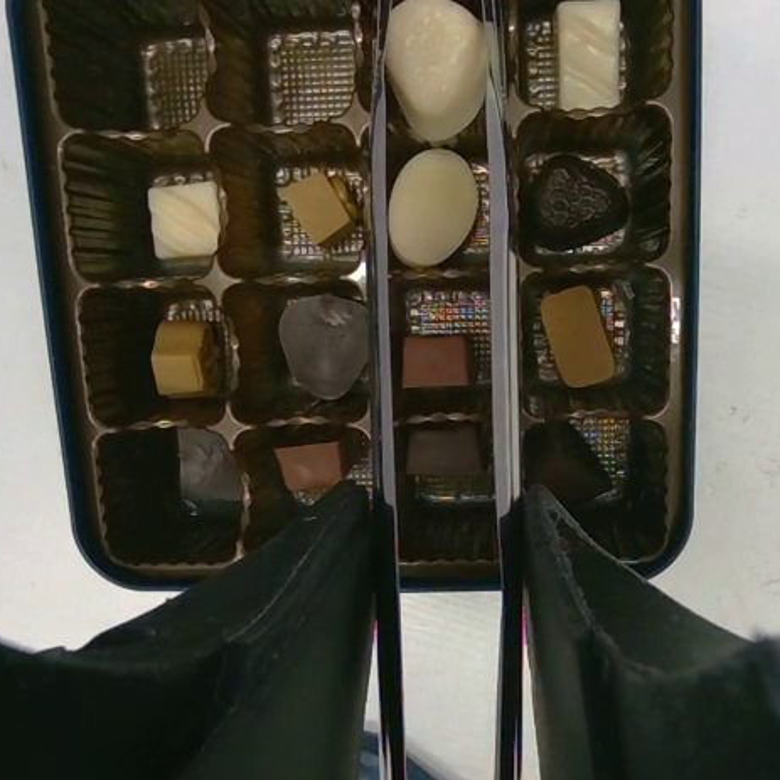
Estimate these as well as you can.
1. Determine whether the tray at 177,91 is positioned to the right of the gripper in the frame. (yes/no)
No
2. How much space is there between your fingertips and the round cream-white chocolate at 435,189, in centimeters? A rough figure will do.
Close to 12 cm.
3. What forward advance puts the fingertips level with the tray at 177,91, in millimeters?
Close to 146 mm.
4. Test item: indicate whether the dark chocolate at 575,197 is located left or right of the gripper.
Right, that's it.
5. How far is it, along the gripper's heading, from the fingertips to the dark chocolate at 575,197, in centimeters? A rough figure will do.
12 cm from the fingertips.
